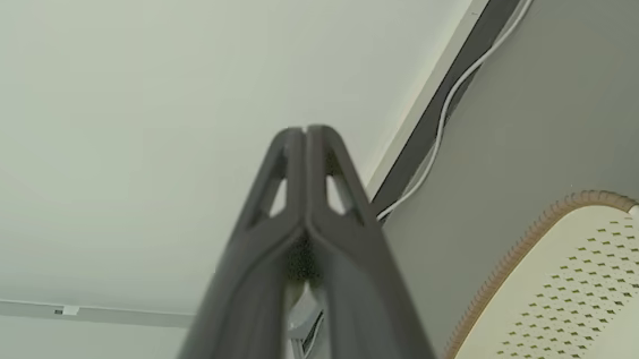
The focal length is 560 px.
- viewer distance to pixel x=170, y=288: 942 mm
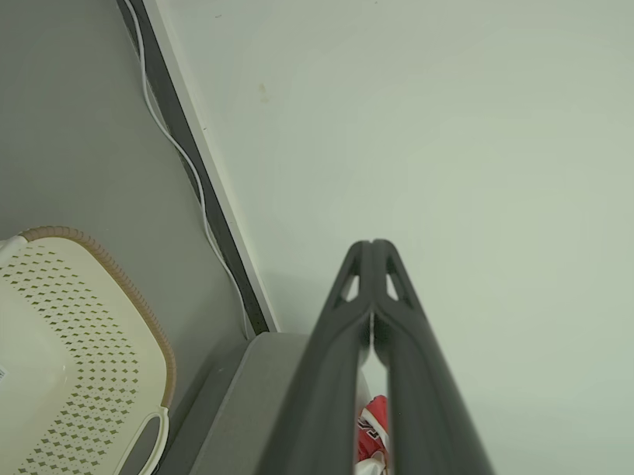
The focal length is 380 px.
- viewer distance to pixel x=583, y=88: 354 mm
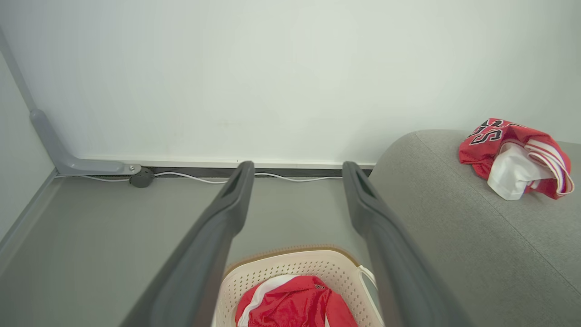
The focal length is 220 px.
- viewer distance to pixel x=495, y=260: 338 mm
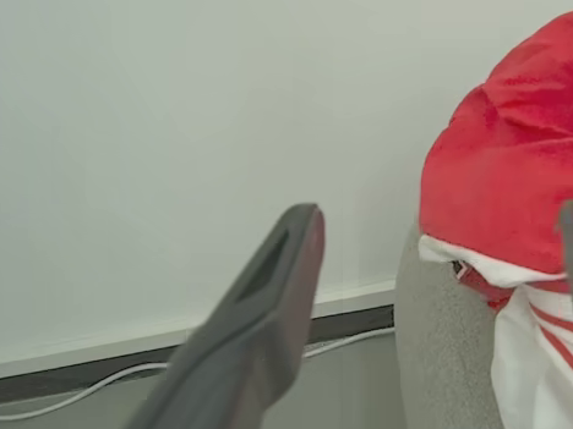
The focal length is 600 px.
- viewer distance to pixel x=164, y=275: 643 mm
